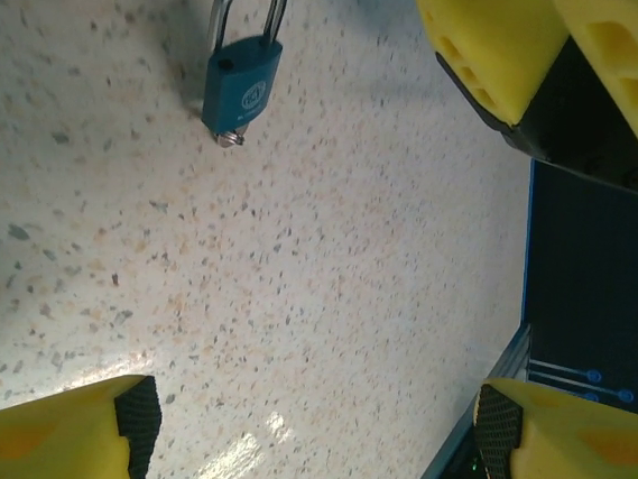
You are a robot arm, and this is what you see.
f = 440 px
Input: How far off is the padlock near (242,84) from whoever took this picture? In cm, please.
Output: roughly 13 cm
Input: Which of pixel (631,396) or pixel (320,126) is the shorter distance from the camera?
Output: pixel (320,126)
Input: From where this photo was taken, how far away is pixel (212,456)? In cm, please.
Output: roughly 17 cm
